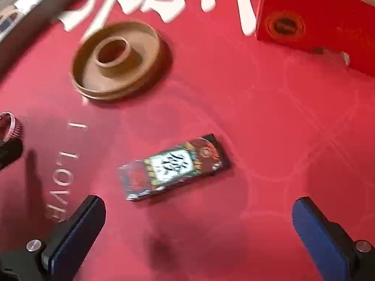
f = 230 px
(1) Hey, how wide's the patterned card box at (174, 168)? [mm]
Solution: 24 mm.
(2) Before I go further, how long is the patterned card box at (174, 168)? [mm]
Solution: 68 mm.
(3) Depth of the patterned card box at (174, 168) from the viewer? [mm]
Solution: 137 mm.
(4) Looking at this photo, what's the depth of the counter at (287, 109)? [mm]
Solution: 160 mm.
